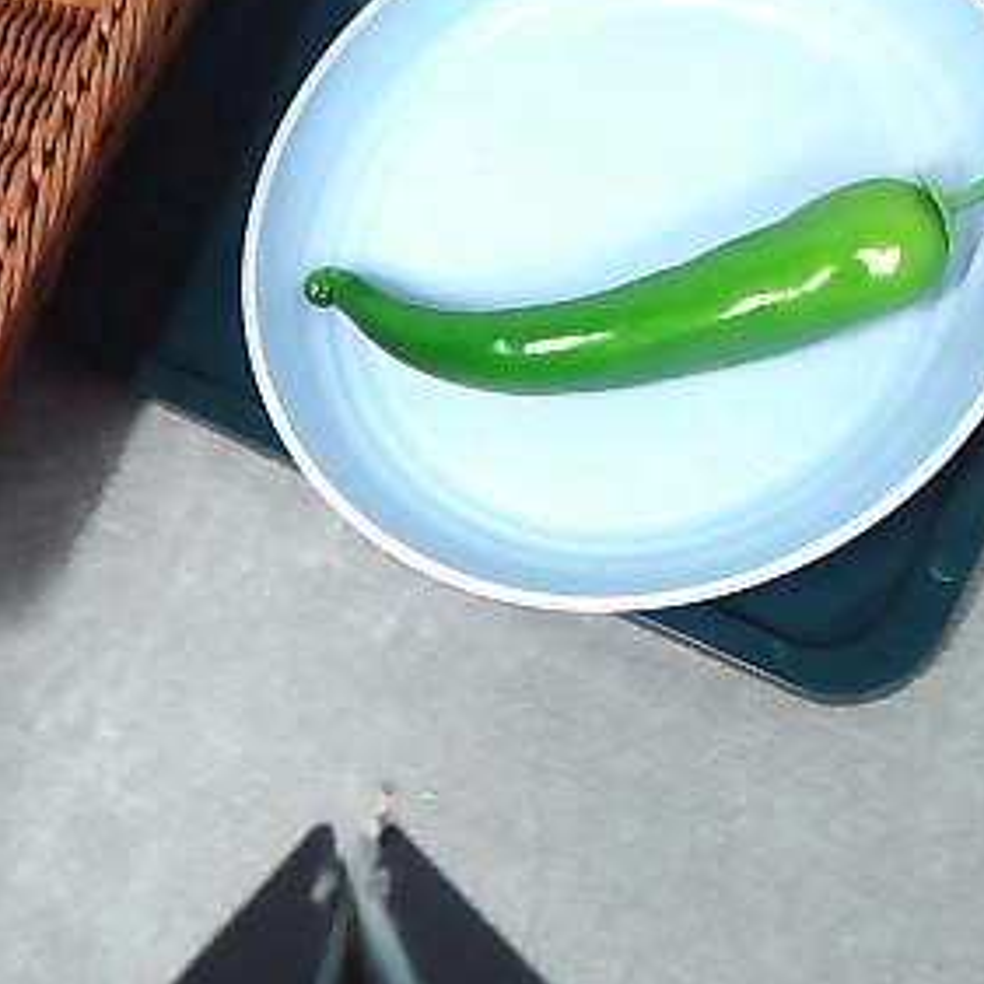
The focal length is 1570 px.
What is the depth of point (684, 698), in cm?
38.4
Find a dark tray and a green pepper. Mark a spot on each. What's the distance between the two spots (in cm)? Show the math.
Dark tray: pixel (842, 628), depth ≈ 37.4 cm
Green pepper: pixel (859, 253), depth ≈ 36.2 cm
Offset in the image plane ≈ 8.6 cm
Depth offset = 37.4 − 36.2 = 1.2 cm
Straight-line distance = √(offset in the image plane² + depth offset²) = √(8.6² + 1.2²) = 8.7 cm
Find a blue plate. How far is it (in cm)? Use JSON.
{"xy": [642, 61], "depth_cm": 42.4}
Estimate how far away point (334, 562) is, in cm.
42.2
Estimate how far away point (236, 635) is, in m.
0.425
